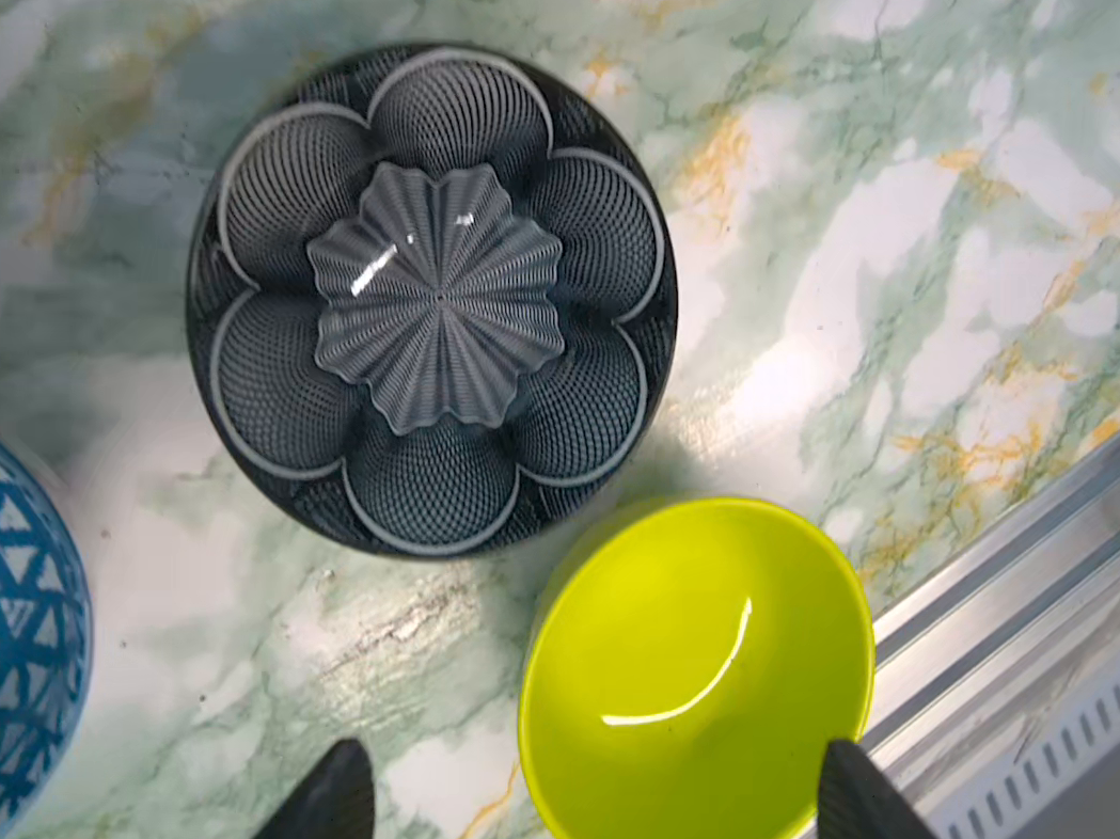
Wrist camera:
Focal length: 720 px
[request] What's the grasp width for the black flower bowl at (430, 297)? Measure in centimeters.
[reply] Just about 11.4 cm.
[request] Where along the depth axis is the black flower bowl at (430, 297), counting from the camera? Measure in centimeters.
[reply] 21.3 cm or so.
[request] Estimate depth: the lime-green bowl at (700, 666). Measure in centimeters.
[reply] Somewhere near 25.8 cm.
